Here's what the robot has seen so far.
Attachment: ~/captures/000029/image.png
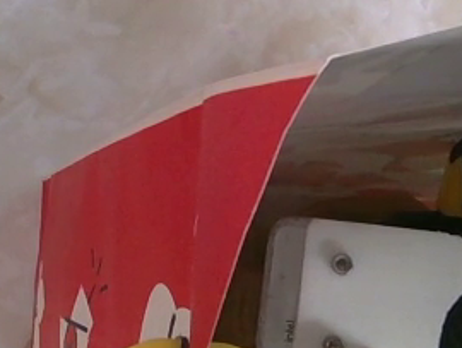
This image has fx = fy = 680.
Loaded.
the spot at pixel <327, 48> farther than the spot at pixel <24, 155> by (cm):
7.3
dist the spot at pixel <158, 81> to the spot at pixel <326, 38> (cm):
10.6
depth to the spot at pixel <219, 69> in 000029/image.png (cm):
36.2
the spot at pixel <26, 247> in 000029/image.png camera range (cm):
31.5
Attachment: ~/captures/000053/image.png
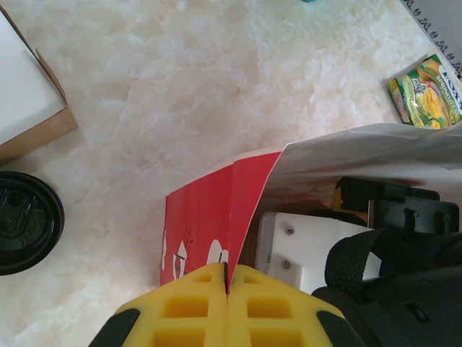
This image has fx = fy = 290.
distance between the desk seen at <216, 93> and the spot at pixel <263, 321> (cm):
33.3
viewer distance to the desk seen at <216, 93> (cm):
36.4
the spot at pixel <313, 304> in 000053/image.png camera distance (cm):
6.7
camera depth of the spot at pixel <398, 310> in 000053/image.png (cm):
7.8
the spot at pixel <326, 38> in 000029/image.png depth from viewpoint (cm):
39.0
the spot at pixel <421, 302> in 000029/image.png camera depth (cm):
17.1
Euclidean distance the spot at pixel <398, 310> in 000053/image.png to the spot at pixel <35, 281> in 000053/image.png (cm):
30.9
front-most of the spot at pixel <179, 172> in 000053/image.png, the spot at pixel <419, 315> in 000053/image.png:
spot at pixel <419, 315> in 000053/image.png
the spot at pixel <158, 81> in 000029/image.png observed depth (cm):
34.8
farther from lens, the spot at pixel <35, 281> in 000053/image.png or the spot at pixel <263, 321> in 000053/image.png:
spot at pixel <35, 281> in 000053/image.png
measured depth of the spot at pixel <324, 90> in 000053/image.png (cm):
42.3
